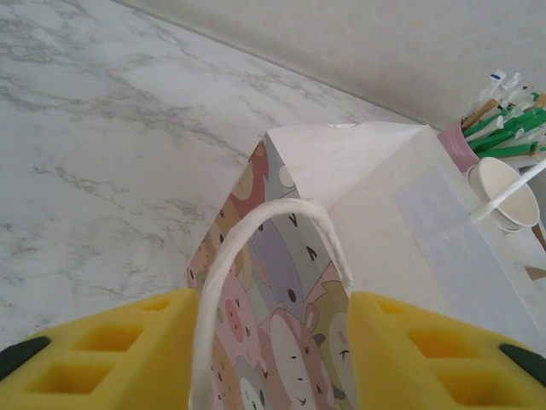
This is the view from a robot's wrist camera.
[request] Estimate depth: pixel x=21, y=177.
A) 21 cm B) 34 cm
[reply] B)
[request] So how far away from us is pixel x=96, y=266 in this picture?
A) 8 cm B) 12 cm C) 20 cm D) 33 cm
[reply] D)
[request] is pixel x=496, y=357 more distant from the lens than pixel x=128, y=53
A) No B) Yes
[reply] A)
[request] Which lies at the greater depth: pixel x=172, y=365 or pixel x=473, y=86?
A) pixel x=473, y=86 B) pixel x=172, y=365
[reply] A)
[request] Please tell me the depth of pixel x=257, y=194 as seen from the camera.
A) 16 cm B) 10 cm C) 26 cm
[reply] A)
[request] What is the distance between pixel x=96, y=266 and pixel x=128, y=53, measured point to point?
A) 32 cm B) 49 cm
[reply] A)
